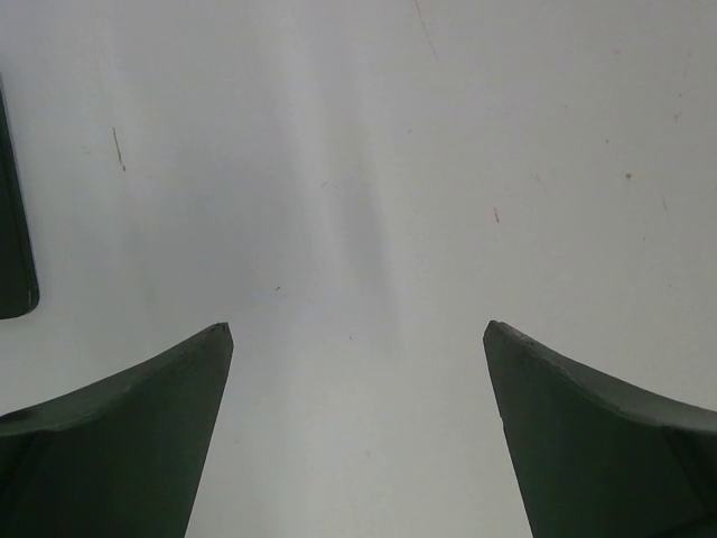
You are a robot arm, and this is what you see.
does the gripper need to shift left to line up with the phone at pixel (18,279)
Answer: Yep.
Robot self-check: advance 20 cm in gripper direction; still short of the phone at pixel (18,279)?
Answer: Nope.
